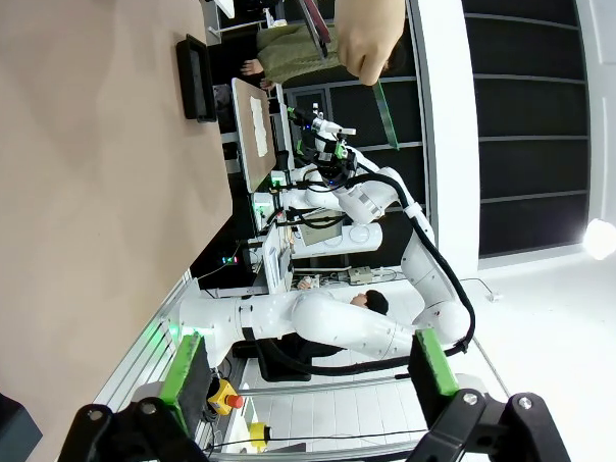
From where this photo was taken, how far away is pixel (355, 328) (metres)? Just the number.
0.80

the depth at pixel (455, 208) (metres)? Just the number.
4.73

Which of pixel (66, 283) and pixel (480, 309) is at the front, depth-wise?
pixel (66, 283)

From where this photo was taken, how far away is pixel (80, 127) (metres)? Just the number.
0.35

